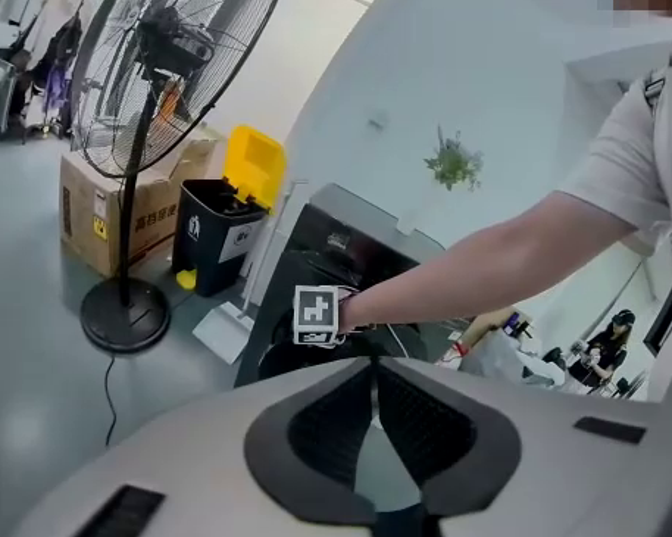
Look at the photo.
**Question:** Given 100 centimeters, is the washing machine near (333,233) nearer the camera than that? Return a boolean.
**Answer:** True

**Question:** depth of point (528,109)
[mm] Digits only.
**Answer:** 831

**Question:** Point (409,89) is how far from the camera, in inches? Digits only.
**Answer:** 36

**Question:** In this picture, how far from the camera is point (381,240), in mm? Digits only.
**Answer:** 506

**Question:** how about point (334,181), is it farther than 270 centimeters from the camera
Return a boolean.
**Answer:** False

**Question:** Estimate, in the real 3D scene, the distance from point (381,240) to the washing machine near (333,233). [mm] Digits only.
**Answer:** 114

